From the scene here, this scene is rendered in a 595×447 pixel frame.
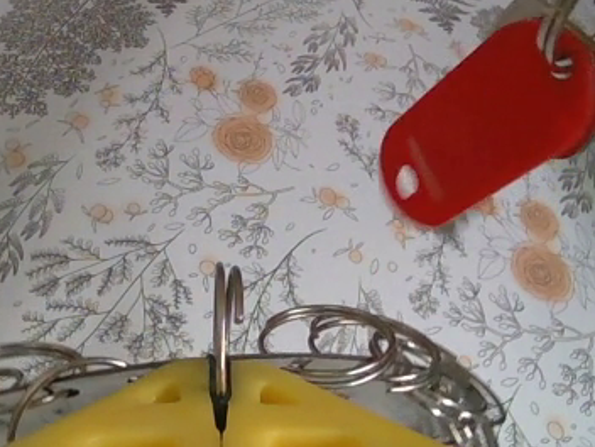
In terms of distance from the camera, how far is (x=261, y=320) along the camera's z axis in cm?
36.1

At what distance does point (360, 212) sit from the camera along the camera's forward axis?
41.9 centimetres

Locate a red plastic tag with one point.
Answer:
[494,127]

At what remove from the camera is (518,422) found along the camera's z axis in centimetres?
37.5

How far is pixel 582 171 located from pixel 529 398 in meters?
0.187

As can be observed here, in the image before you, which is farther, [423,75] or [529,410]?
[423,75]

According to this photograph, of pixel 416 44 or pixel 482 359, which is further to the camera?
pixel 416 44

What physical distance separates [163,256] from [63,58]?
161 mm

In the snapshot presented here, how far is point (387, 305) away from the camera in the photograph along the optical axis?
0.389 m

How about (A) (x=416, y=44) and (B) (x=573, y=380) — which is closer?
(B) (x=573, y=380)

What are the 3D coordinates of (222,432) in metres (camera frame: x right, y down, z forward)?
(-0.008, 0.022, 0.074)

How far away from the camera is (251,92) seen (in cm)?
44.7

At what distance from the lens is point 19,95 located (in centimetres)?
39.2

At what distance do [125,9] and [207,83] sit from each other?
88 mm

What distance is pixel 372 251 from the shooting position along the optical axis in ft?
1.332

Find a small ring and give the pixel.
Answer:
(560,19)

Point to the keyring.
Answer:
(229, 307)

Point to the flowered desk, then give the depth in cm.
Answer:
[2, 0], 42.9 cm

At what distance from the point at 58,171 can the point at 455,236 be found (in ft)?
0.808

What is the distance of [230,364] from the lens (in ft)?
0.292

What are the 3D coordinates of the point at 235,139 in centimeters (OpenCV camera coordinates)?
(-4.0, -5.4, 42.1)
